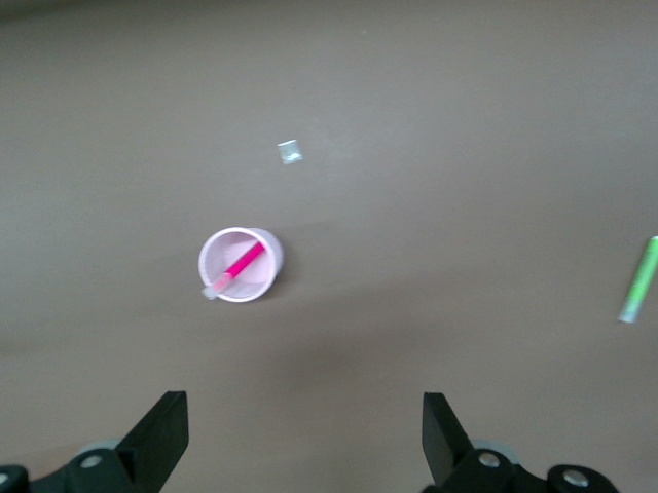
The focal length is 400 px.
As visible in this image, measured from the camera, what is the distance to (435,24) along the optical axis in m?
0.524

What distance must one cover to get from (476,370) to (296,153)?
1.339 ft

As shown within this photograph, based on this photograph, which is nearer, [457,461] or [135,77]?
[457,461]

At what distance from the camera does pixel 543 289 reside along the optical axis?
571mm

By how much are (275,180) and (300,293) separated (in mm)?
163

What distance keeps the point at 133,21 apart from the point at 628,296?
78.8cm

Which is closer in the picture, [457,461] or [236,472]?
[457,461]

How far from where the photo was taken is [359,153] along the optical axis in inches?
21.52

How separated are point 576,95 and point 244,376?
0.611 m

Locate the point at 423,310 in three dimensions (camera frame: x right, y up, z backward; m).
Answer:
(0.131, -0.086, -0.575)

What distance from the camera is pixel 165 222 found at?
0.558 m

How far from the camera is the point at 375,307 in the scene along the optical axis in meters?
0.574

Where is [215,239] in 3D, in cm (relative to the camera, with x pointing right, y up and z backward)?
(-14.1, 1.3, -48.2)

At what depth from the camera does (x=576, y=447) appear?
60.2 centimetres

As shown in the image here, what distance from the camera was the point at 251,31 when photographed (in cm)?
52.5

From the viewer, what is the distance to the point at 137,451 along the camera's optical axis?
11.4 centimetres

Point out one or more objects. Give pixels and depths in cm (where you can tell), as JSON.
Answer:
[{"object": "small scrap", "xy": [290, 152], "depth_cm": 54.6}, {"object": "cup", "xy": [269, 275]}, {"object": "marker", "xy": [241, 264], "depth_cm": 50.8}]

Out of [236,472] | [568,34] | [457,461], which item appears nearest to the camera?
[457,461]
